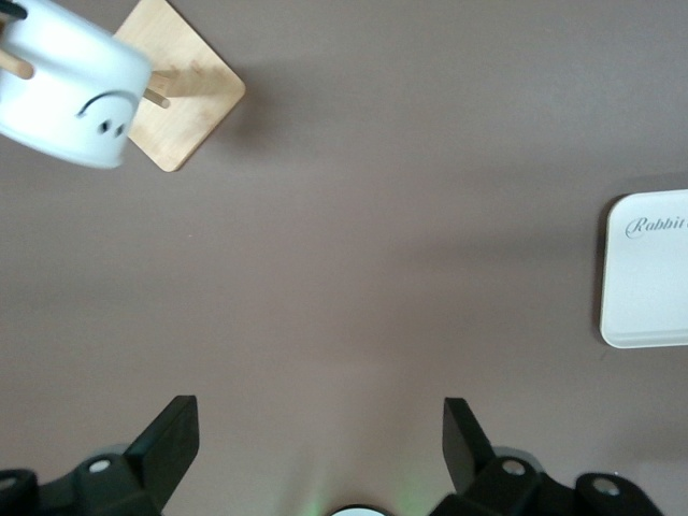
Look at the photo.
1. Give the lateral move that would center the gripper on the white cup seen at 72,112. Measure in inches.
Left 7.0 inches.
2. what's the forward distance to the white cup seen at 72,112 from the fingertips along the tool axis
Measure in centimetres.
About 13.2 centimetres.
